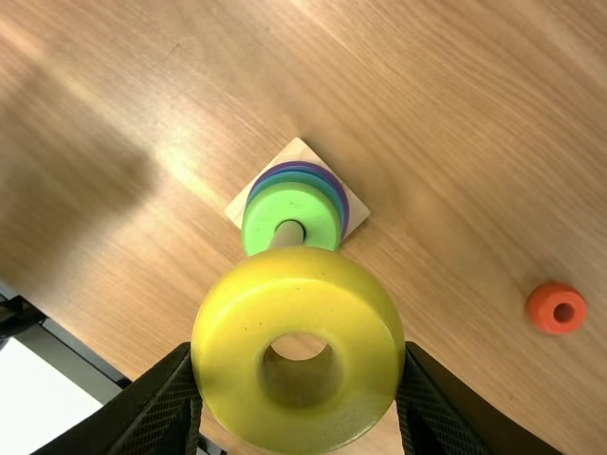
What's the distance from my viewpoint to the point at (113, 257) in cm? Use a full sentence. The distance between the lens and the point at (113, 257) is 31.9 cm.
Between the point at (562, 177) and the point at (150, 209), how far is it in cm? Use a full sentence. Going straight from the point at (150, 209) to the point at (562, 177) covers 34.6 cm.
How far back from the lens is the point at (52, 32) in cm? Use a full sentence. The distance from the camera to the point at (52, 32) is 29.1 cm.
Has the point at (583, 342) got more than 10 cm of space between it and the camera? yes
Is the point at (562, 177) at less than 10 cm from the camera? no
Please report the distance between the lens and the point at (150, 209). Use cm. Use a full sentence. The point at (150, 209) is at a depth of 31.2 cm.
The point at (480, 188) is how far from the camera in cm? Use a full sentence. The camera's distance to the point at (480, 188) comes out to 30.4 cm.
